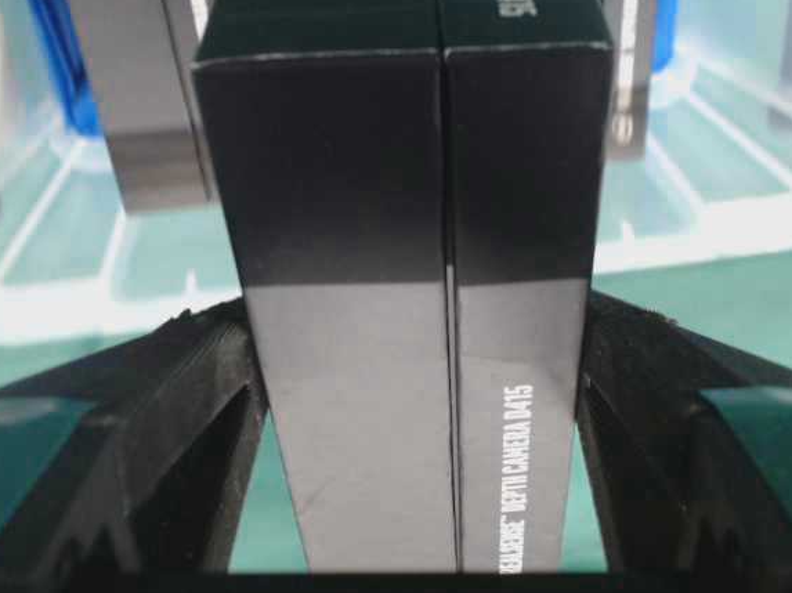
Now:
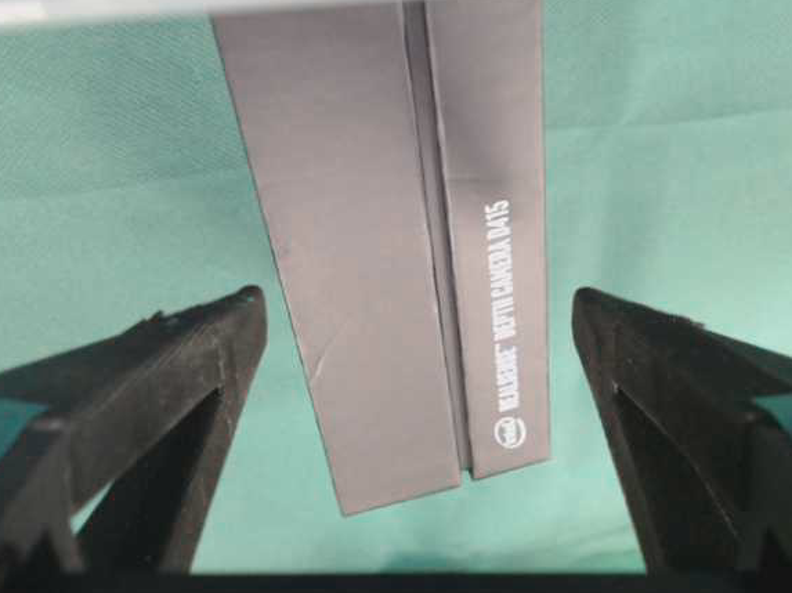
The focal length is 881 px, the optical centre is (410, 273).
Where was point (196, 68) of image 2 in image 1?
hidden
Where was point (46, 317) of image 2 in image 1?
hidden
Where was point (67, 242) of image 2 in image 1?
hidden
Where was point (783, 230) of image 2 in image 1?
hidden
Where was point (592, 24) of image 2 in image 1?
hidden
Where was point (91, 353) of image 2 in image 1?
on the gripper
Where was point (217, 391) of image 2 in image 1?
on the gripper
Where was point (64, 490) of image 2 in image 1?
on the gripper
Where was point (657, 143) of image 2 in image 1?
hidden
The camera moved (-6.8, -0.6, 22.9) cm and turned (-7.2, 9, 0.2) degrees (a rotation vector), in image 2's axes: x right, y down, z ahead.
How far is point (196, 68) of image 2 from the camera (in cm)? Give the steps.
Same point in image 1: hidden, so can't triangulate
Estimated depth: about 23.0 cm
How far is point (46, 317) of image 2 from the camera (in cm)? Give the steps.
Same point in image 1: hidden, so can't triangulate
Estimated depth: about 26.4 cm
